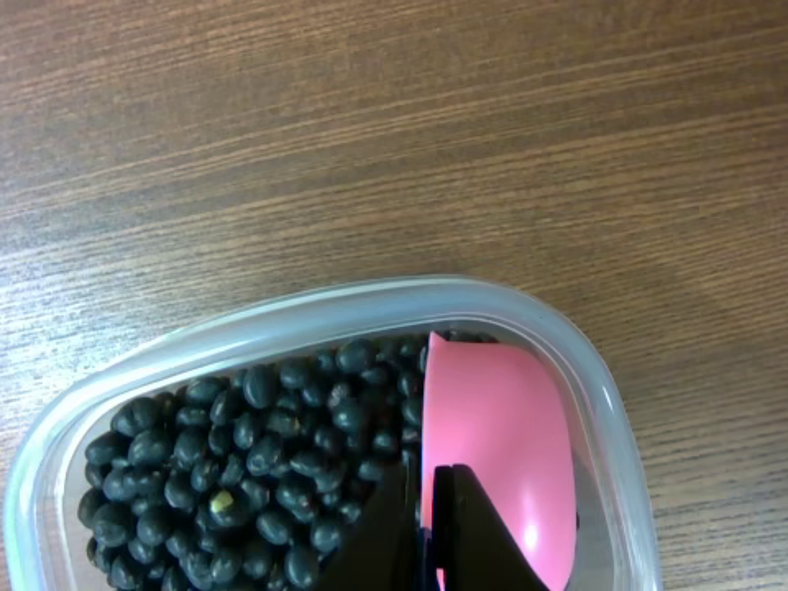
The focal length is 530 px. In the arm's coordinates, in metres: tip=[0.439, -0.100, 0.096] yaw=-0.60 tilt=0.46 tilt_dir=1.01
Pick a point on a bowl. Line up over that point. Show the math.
Bowl: at (302, 320)
Where the gripper would land: (433, 443)
Error right in the picture ≈ -0.033 m
Error up in the picture ≈ 0.029 m
Picture right, in the arm's axes = (cos(yaw), sin(yaw)) = (cos(-0.60), sin(-0.60)) = (0.825, -0.565)
Picture up, in the arm's axes = (-sin(yaw), cos(yaw)) = (0.565, 0.825)
Move = error right * picture right + error up * picture up = -0.033 * (0.825, -0.565) + 0.029 * (0.565, 0.825) = (-0.011, 0.043) m
Goal = tip + move = (0.439, -0.100) + (-0.011, 0.043) = (0.428, -0.057) m
Distance to move = sqrt((-0.011)^2 + 0.043^2) = 0.044 m
Already lined up (within 0.02 m)? 0.044 >= 0.02, so no
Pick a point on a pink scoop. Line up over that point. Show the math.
Pink scoop: at (493, 416)
Where the gripper would land: (433, 443)
Error right in the picture ≈ 0.014 m
Error up in the picture ≈ 0.007 m
Picture right, in the arm's axes = (cos(yaw), sin(yaw)) = (cos(-0.60), sin(-0.60)) = (0.825, -0.565)
Picture up, in the arm's axes = (-sin(yaw), cos(yaw)) = (0.565, 0.825)
Move = error right * picture right + error up * picture up = 0.014 * (0.825, -0.565) + 0.007 * (0.565, 0.825) = (0.016, -0.002) m
Goal = tip + move = (0.439, -0.100) + (0.016, -0.002) = (0.455, -0.102) m
Distance to move = sqrt(0.016^2 + (-0.002)^2) = 0.016 m
Already lined up (within 0.02 m)? 0.016 < 0.02, so yes
